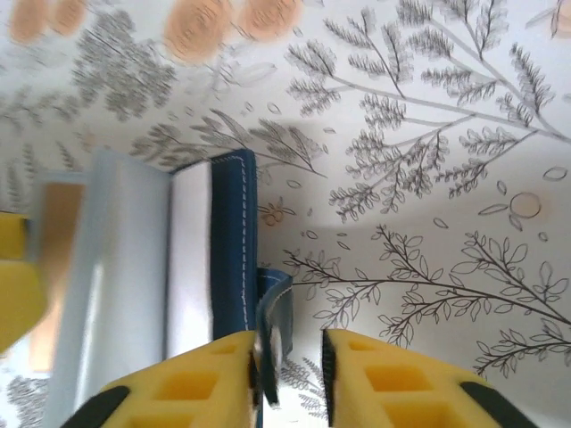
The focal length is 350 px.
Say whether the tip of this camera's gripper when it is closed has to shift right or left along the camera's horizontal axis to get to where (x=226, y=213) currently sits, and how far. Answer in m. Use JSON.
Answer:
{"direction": "left", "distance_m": 0.024}

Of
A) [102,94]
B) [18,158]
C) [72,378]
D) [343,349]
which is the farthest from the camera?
[18,158]

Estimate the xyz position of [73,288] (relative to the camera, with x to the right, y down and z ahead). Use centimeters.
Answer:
(-6.9, 2.4, 11.1)

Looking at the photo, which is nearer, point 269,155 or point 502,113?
point 502,113

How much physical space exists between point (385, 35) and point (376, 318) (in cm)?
11.5

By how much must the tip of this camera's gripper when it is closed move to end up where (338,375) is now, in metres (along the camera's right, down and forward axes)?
(0.010, 0.000, -0.017)

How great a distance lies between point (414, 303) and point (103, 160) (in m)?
0.122

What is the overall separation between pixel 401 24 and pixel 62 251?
0.581 ft

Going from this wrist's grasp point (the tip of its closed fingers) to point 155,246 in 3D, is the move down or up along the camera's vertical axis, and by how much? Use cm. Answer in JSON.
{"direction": "up", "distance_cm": 2.3}

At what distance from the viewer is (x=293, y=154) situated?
0.504 ft

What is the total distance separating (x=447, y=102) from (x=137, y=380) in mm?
134

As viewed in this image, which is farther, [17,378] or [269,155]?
[17,378]

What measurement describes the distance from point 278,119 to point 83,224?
0.090 meters

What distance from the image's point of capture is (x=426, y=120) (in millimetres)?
134

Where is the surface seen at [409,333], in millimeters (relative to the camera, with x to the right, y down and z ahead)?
(45, 45, 129)

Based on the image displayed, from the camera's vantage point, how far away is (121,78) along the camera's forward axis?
19.8cm

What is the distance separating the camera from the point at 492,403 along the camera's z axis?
5.7 centimetres

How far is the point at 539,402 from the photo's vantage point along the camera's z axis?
0.370 ft

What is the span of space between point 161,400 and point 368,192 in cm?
10.5

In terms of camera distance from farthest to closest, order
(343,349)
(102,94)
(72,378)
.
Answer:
1. (102,94)
2. (72,378)
3. (343,349)

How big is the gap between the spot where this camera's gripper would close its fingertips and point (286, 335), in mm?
41

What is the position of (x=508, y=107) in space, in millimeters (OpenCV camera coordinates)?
(79, -38, 124)

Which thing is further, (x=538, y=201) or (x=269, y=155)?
(x=269, y=155)

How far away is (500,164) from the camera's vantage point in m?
0.123

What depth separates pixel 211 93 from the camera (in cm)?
17.3

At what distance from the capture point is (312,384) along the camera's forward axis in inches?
5.56

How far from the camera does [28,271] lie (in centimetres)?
8.6
